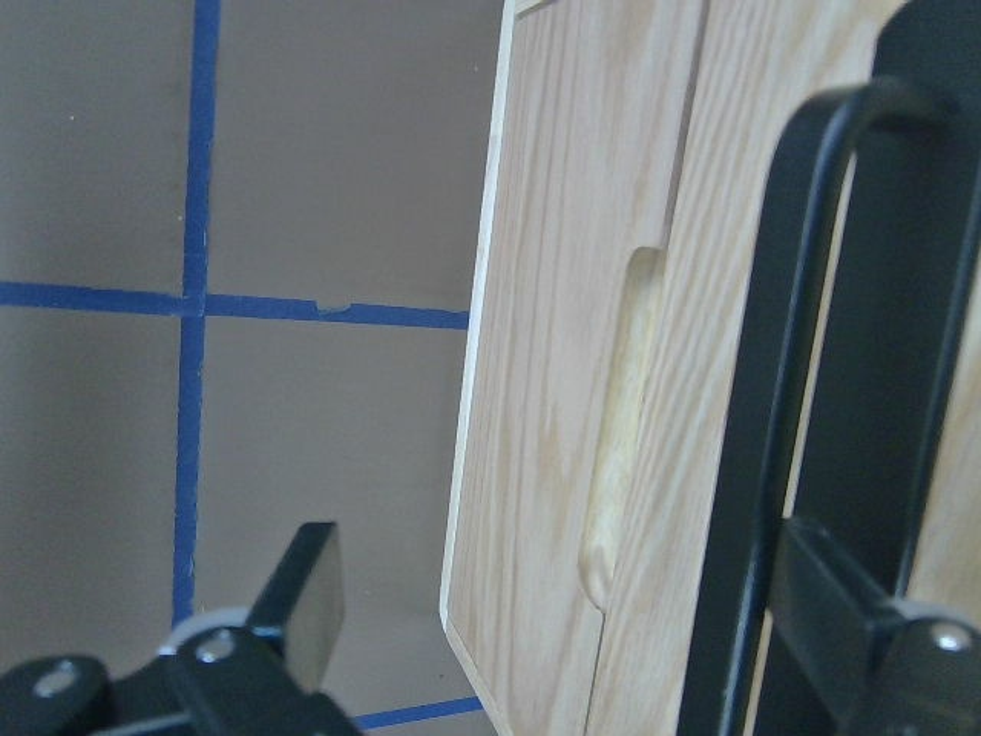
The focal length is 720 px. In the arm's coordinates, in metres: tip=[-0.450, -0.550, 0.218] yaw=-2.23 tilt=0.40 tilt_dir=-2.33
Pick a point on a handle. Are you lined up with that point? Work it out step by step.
Handle: at (822, 134)
Going straight down, the gripper lands at: (364, 346)
Gap right in the picture ≈ 0.037 m
Gap up in the picture ≈ 0.084 m
Picture right, in the arm's axes = (cos(yaw), sin(yaw)) = (cos(-2.23), sin(-2.23)) = (-0.612, -0.790)
Picture up, in the arm's axes = (-sin(yaw), cos(yaw)) = (0.790, -0.612)
Move = gap right * picture right + gap up * picture up = 0.037 * (-0.612, -0.790) + 0.084 * (0.790, -0.612) = (0.044, -0.081) m
Target = tip + move = (-0.450, -0.550) + (0.044, -0.081) = (-0.406, -0.631) m
Length of the move = sqrt(0.044^2 + (-0.081)^2) = 0.092 m
Lined up (within 0.02 m)? 0.092 >= 0.02, so no
